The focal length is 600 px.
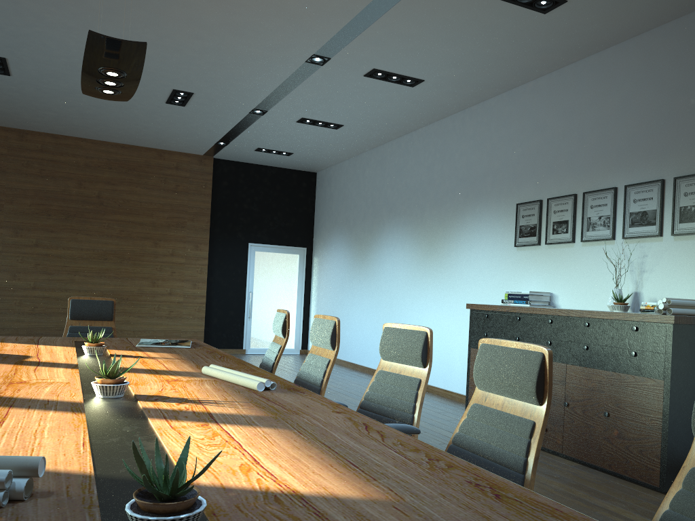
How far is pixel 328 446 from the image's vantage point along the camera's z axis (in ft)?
6.03

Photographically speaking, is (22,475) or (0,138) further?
(0,138)

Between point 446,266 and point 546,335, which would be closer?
point 546,335

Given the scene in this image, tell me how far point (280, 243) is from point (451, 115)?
4996 mm

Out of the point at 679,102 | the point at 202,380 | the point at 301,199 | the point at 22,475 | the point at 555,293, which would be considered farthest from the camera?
the point at 301,199

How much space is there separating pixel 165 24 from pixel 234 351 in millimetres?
6980

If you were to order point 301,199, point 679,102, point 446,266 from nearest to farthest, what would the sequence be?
point 679,102 < point 446,266 < point 301,199

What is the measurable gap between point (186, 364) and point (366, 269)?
6.62 m

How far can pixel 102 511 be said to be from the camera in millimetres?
1230

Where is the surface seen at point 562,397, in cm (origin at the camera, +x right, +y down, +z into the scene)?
(179, 91, 500)

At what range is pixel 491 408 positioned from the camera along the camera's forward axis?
227 centimetres

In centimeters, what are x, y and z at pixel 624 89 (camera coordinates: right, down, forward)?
(253, -181, 549)

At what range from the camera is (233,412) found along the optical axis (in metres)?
2.27

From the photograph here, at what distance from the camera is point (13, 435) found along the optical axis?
5.81ft

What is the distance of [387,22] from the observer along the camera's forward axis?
17.7ft

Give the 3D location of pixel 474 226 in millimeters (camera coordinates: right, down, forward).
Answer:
(1562, -766, 7420)

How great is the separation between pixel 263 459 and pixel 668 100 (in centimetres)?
496

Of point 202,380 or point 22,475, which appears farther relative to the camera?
point 202,380

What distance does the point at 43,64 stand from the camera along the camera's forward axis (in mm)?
6861

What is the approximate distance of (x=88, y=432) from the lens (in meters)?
1.87

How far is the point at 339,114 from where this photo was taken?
27.0 feet

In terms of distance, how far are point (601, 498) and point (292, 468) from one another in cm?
315

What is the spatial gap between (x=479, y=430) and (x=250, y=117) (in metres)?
7.25
